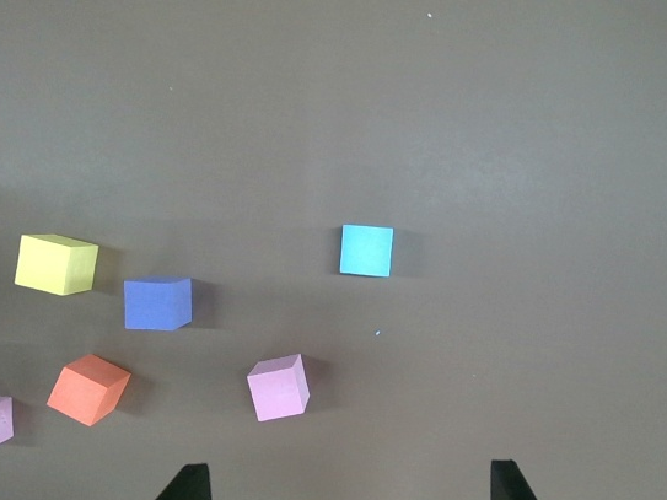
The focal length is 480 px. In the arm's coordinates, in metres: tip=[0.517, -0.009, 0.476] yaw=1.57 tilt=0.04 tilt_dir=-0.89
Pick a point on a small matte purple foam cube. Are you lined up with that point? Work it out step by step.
Small matte purple foam cube: at (276, 381)
Where the gripper would land: (382, 290)
Error right in the image ≈ -0.131 m
Error up in the image ≈ -0.103 m
Image right, in the arm's axes = (cos(yaw), sin(yaw)) = (cos(1.57), sin(1.57)) = (0.001, 1.000)
Image up, in the arm's axes = (-sin(yaw), cos(yaw)) = (-1.000, 0.001)
Move = error right × image right + error up × image up = -0.131 × (0.001, 1.000) + (-0.103) × (-1.000, 0.001) = (0.103, -0.131) m
New position = tip + move = (0.517, -0.009) + (0.103, -0.131) = (0.620, -0.140) m
Distance to move = √(0.103² + (-0.131)²) = 0.167 m
Lined up (within 0.02 m)? 0.167 ≥ 0.02, so no
